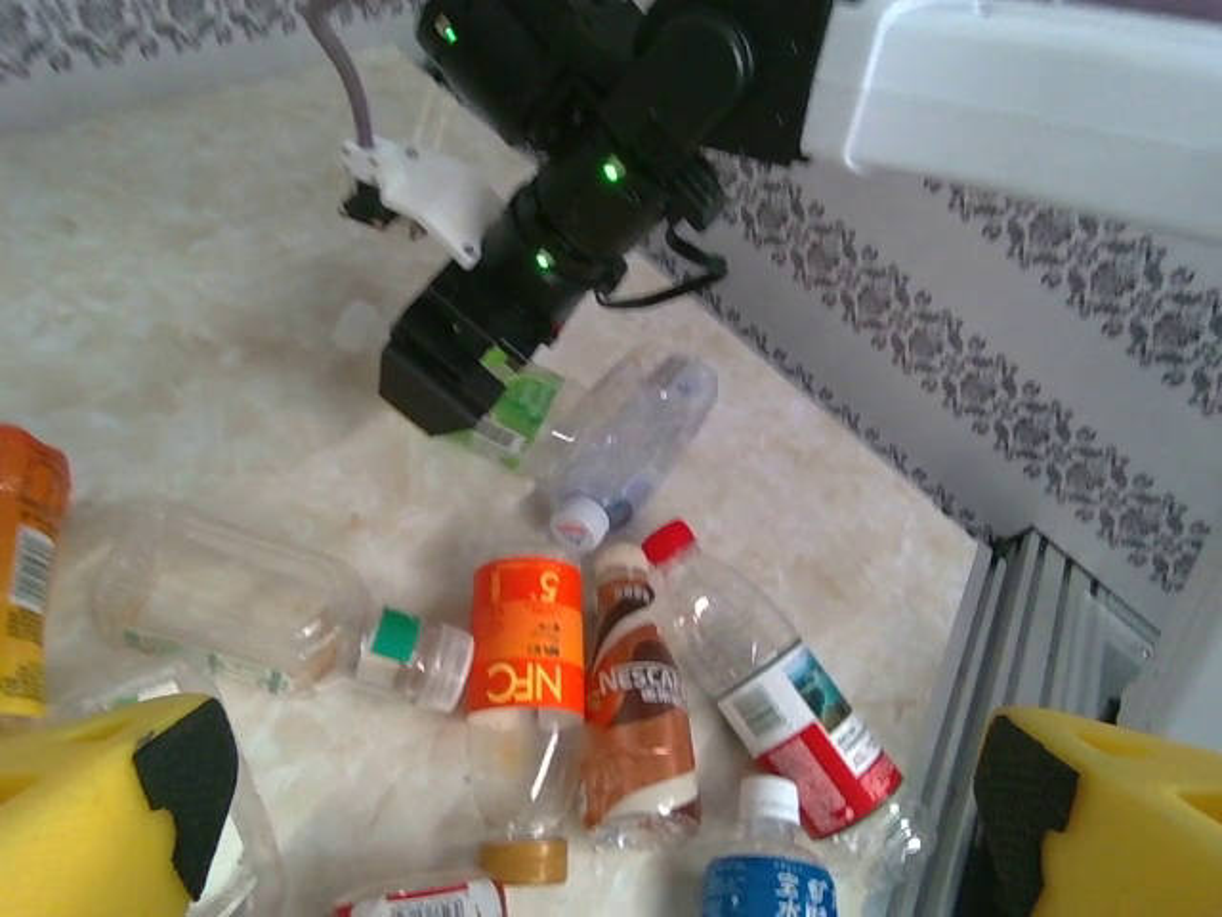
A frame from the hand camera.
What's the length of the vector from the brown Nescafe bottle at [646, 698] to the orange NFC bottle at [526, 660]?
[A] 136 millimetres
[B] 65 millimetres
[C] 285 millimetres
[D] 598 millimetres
[B]
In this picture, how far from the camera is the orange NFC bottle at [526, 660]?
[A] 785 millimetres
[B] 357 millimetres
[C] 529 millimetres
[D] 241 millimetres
[B]
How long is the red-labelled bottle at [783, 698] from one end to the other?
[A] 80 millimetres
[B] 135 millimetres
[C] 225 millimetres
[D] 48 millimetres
[C]
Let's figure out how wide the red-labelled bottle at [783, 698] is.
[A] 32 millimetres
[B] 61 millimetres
[B]
